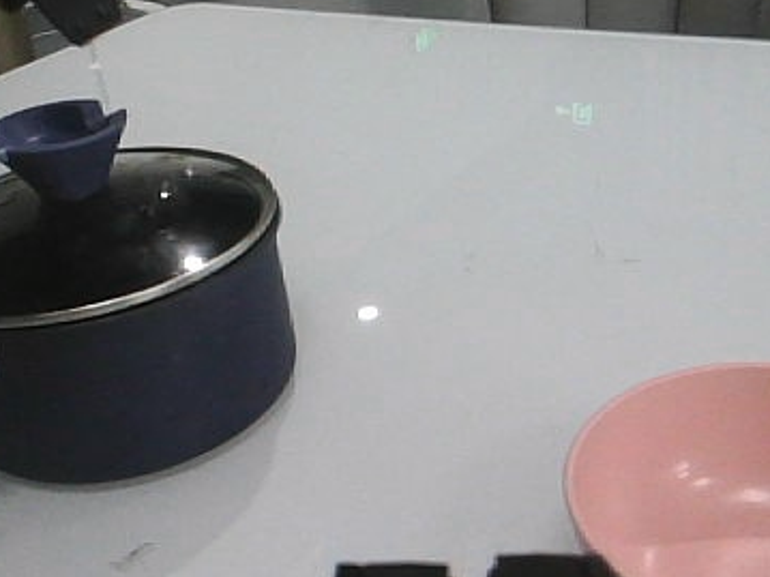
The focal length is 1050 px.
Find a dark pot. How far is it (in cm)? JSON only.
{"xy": [106, 333], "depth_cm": 41.2}
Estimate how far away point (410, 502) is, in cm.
43.9
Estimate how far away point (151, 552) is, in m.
0.425
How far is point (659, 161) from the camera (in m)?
0.723
